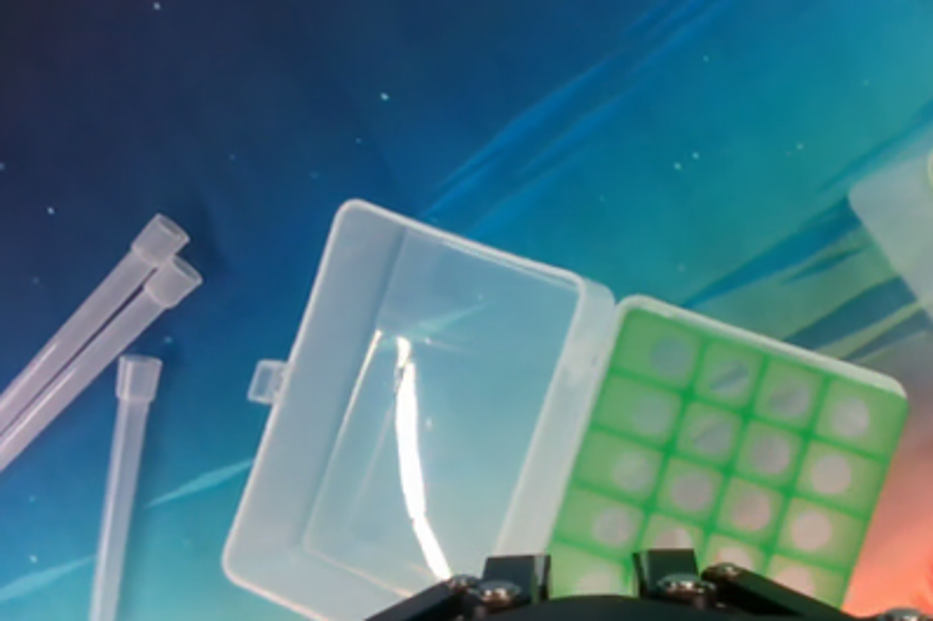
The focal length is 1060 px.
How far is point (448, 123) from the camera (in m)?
0.427
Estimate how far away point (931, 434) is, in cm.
43.0
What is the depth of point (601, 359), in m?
0.298
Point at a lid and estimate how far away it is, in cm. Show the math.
Pixel: (437, 378)
Opposite edges: (253, 382), (519, 473)
Size in pixels = sqrt((519 - 253)**2 + (473 - 382)**2) = 281 px
True size ~ 11.4 cm
Distance = focal length * true size / size in pixels = 1060 * 11.4 / 281 = 43.0 cm
